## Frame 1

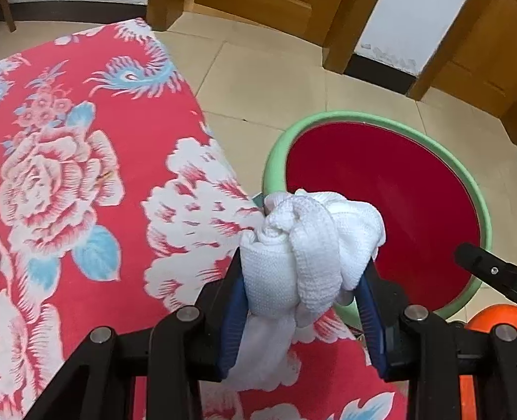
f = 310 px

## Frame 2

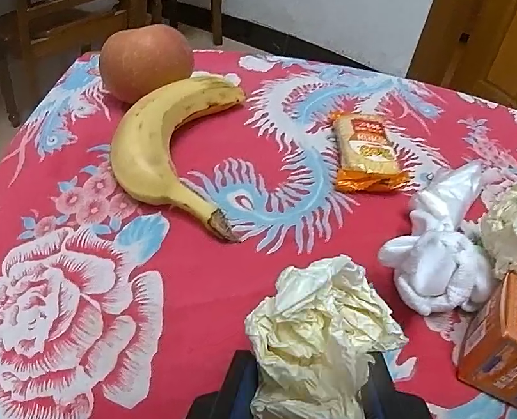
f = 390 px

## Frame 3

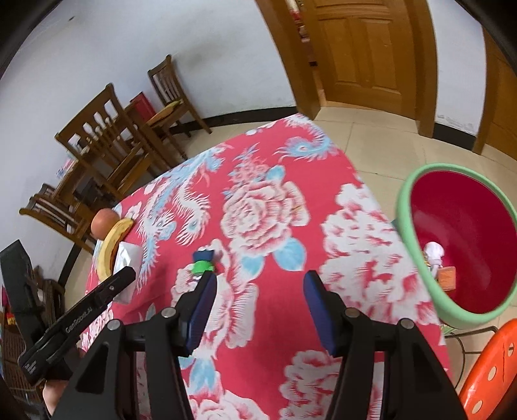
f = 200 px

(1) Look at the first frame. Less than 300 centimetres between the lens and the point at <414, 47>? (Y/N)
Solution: Y
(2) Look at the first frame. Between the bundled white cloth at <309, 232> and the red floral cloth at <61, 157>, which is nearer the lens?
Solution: The bundled white cloth
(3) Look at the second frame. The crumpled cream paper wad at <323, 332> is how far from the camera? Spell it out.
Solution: Nine centimetres
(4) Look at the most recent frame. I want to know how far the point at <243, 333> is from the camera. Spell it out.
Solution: Seventeen centimetres
